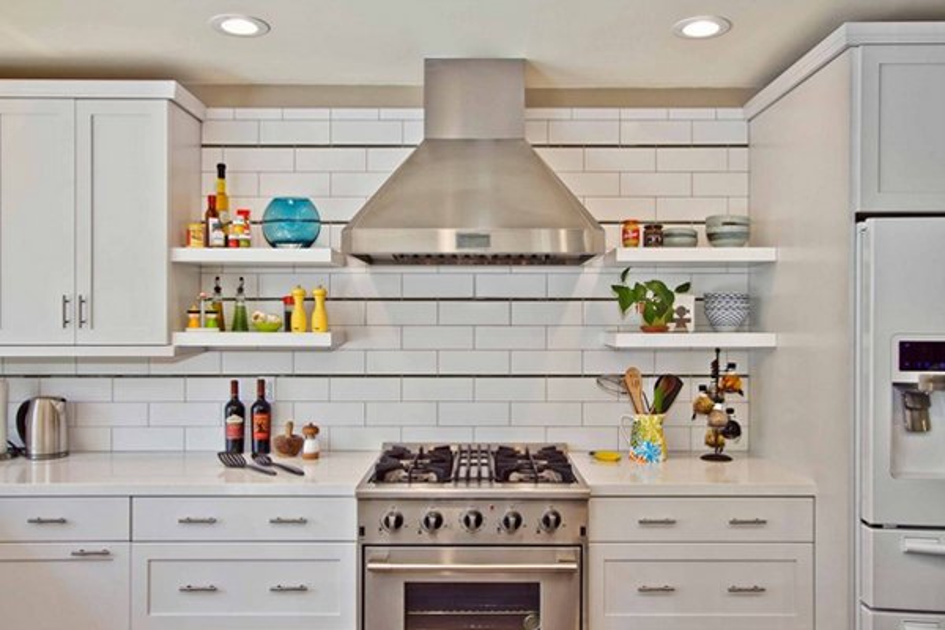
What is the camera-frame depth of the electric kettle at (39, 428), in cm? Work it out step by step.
Edge pixels: (42, 396), (42, 459)
Real span parallel to the image plane: about 24.2 cm
Apparent span = 459 - 396 = 63 px
Focal length: about 770 px
Distance = focal length * real span / apparent span = 770 * 24.2 / 63 = 295.8 cm
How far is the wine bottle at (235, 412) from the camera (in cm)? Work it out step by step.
Edge pixels: (234, 379), (234, 453)
Real span parallel to the image plane: about 29.3 cm
Apparent span = 453 - 379 = 74 px
Distance = focal length * real span / apparent span = 770 * 29.3 / 74 = 304.9 cm
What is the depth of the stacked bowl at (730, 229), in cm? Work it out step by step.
Edge pixels: (705, 230), (750, 230)
Real span parallel to the image plane: about 17.2 cm
Apparent span = 750 - 705 = 45 px
Distance = focal length * real span / apparent span = 770 * 17.2 / 45 = 294.3 cm
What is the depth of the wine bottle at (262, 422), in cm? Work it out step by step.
Edge pixels: (261, 378), (260, 456)
Real span parallel to the image plane: about 30.8 cm
Apparent span = sqrt((261 - 260)^2 + (456 - 378)^2) = 78 px
Distance = focal length * real span / apparent span = 770 * 30.8 / 78 = 304.1 cm
